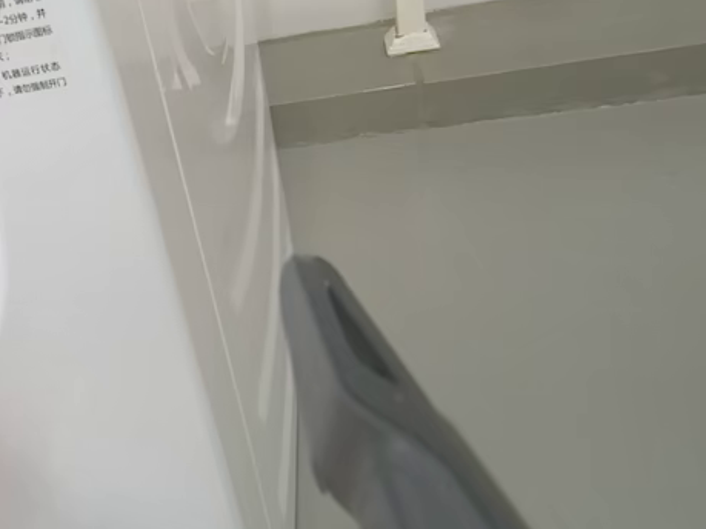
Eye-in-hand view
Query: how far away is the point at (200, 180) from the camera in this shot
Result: 14.9 inches
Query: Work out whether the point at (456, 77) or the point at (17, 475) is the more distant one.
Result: the point at (456, 77)
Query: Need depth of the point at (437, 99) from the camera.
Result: 42.0 inches
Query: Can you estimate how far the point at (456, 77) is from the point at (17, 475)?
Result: 32.0 inches
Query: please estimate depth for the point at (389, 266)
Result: 34.9 inches
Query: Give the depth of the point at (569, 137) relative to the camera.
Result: 41.1 inches
